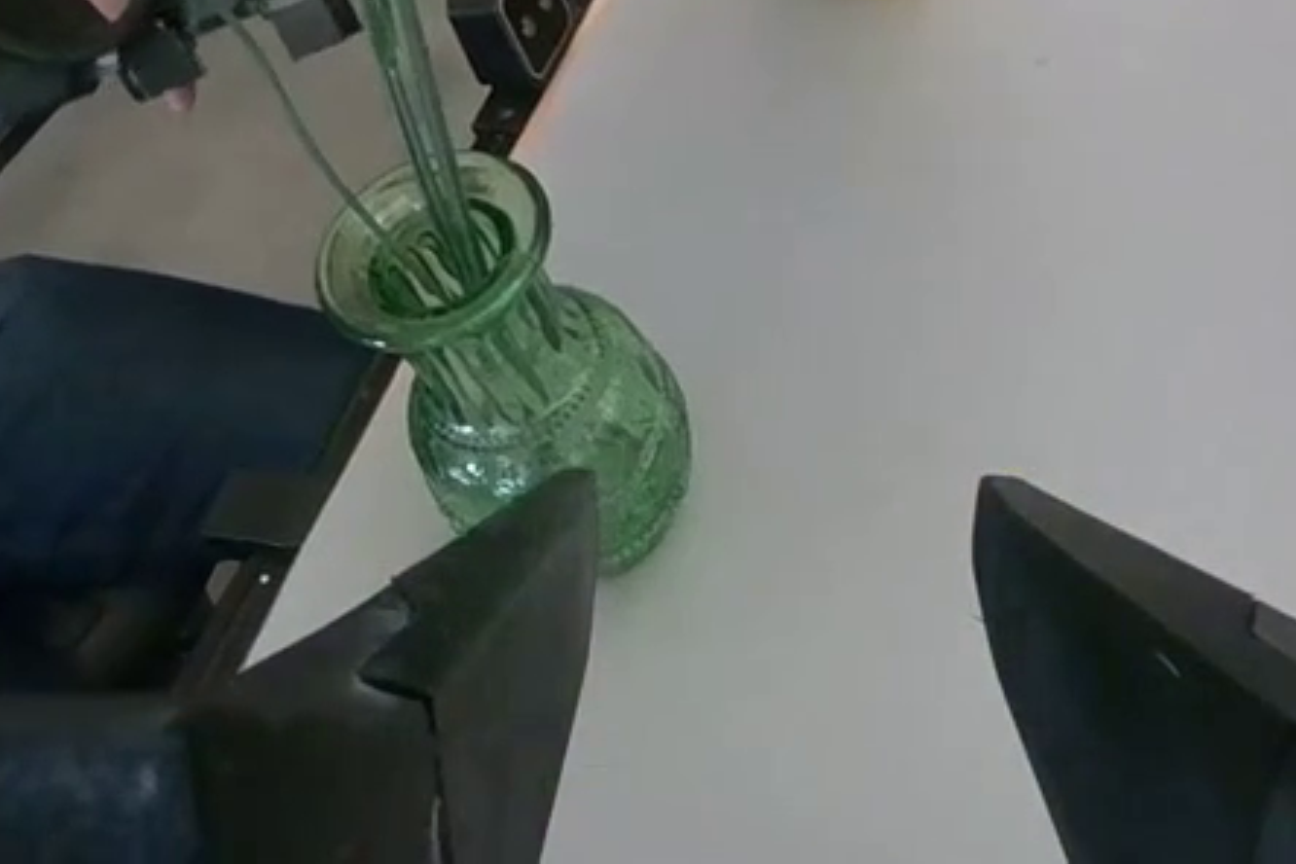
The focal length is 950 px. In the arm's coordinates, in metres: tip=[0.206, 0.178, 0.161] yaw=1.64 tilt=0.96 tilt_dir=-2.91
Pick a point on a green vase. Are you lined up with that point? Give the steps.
Green vase: at (547, 392)
Where the gripper would land, going straight down: (889, 765)
Gap right in the image ≈ -0.068 m
Gap up in the image ≈ 0.067 m
Image right, in the arm's axes = (cos(yaw), sin(yaw)) = (cos(1.64), sin(1.64)) = (-0.069, 0.998)
Image up, in the arm's axes = (-sin(yaw), cos(yaw)) = (-0.998, -0.069)
Move = gap right · image right + gap up · image up = -0.068 · (-0.069, 0.998) + 0.067 · (-0.998, -0.069) = (-0.062, -0.072) m
New position = tip + move = (0.206, 0.178) + (-0.062, -0.072) = (0.144, 0.106) m
Distance to move = √((-0.062)² + (-0.072)²) = 0.095 m
Lined up (within 0.02 m)? 0.095 ≥ 0.02, so no
